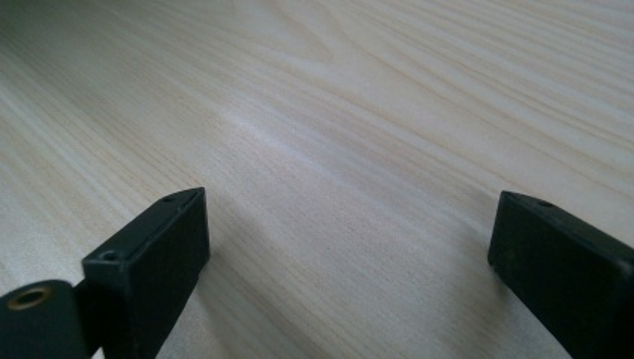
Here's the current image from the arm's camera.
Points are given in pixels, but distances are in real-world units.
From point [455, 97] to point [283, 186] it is 0.077 m.
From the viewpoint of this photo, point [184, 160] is 0.115 m away.
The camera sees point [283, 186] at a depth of 0.110 m.
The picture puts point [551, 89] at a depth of 0.131 m.
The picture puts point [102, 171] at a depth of 0.113 m.
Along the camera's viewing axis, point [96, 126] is 0.122 m out.
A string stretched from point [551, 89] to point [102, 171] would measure 0.175 m.
